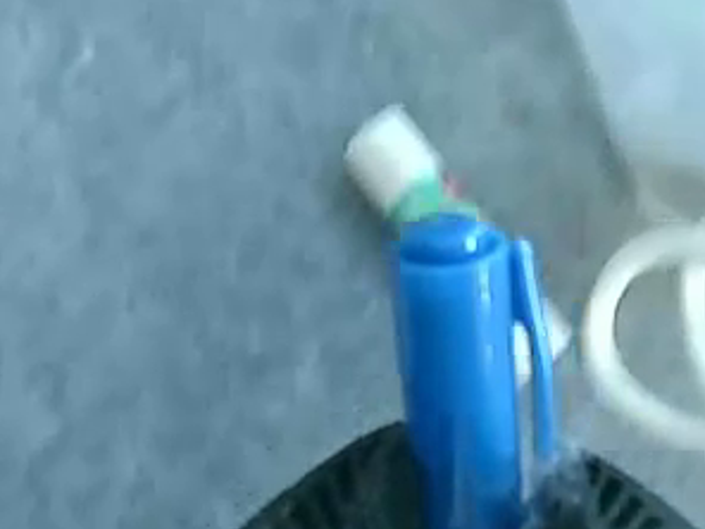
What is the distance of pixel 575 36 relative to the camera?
35.5 centimetres

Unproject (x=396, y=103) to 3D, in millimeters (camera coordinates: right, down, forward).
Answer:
(13, -49, 327)

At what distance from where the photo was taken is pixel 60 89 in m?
0.304

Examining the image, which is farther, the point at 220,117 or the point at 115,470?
the point at 220,117

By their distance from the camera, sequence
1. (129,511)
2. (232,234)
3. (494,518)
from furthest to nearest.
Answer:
(232,234) > (129,511) > (494,518)

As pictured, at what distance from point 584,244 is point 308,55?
100mm

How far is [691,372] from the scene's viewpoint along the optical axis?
309 millimetres

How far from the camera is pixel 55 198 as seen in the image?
290mm

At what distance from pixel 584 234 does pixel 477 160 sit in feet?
0.131

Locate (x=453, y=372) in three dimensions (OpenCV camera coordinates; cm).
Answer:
(1.0, 1.1, 10.9)

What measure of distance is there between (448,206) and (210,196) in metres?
0.064

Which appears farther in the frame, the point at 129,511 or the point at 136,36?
the point at 136,36

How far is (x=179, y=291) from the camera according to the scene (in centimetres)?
28.6

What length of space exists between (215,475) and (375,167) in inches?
3.62

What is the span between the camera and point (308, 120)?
317 mm

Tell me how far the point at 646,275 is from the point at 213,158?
13.2 cm

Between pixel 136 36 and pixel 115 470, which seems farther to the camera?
pixel 136 36

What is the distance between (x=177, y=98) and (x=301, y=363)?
0.083 m

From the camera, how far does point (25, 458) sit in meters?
0.261

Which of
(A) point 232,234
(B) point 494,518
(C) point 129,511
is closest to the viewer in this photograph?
(B) point 494,518

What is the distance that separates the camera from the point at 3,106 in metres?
0.298

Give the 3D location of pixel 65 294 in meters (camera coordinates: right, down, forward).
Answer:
(-0.069, 0.007, 0.280)

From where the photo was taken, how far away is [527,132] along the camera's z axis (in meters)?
0.333
